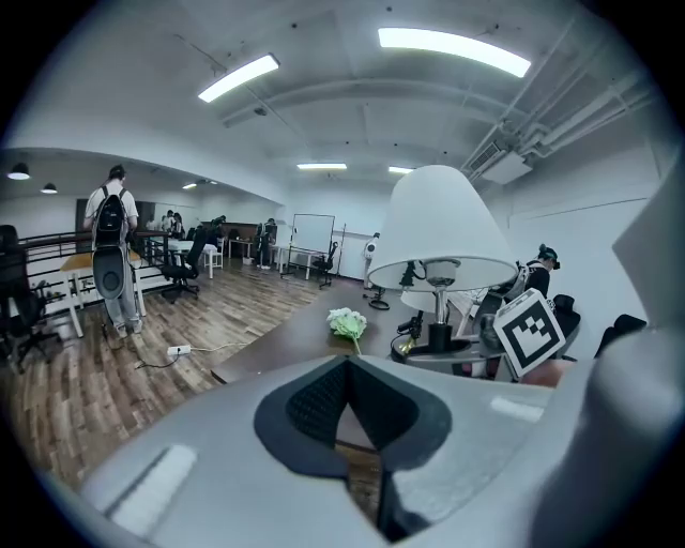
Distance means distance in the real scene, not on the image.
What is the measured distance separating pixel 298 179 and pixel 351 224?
2315 mm

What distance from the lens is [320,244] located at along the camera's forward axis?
145.05 inches

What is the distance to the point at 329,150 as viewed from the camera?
10.608 ft

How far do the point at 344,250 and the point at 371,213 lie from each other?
1282 mm

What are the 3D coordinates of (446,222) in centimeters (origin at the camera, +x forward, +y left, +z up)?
(14.2, -10.2, 5.4)

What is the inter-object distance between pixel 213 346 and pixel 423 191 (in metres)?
1.885

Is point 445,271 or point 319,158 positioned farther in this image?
point 319,158

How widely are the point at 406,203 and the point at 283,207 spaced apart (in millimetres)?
5506

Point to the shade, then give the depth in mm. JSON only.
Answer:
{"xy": [445, 230], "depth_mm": 140}

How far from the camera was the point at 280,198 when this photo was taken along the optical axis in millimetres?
4555

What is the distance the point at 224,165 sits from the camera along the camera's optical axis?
2593 millimetres

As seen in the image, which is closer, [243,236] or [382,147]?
[382,147]

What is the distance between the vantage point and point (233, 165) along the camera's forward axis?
9.213 feet

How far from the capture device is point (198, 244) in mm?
2096

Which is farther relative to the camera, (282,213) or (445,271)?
(282,213)

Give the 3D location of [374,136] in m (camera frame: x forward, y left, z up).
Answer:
(2.545, -0.571, 2.719)

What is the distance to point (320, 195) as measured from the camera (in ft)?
14.491

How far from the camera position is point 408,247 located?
160 millimetres
